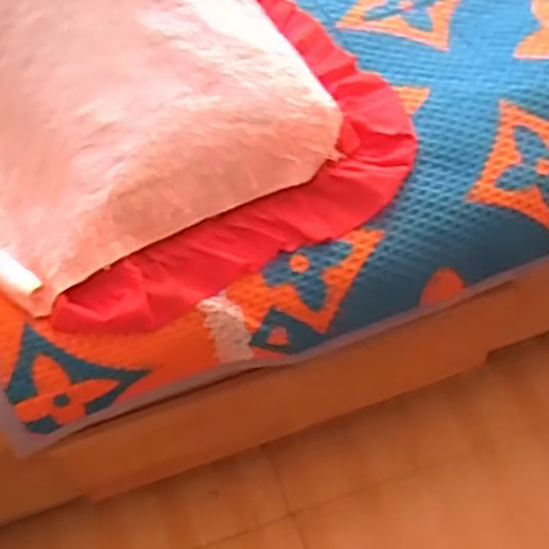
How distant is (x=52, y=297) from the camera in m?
0.768

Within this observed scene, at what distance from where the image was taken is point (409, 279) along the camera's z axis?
0.870m

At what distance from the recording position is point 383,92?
0.937 meters

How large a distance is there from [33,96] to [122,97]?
0.100 m

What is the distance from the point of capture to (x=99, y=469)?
1025 mm

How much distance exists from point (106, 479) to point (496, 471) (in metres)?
0.587

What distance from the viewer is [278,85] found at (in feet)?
2.802

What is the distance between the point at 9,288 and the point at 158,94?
0.834 ft

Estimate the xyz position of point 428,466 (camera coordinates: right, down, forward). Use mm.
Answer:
(236, 296, 1172)

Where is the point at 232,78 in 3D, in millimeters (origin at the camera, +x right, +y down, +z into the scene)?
(-45, -196, 847)

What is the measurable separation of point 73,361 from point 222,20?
15.80 inches

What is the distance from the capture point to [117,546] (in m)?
1.113

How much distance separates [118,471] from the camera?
3.435 feet

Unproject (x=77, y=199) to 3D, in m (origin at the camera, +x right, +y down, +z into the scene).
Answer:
(-0.197, -0.071, 0.786)

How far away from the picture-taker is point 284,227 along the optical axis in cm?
83.7

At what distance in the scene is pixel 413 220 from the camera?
2.826 ft
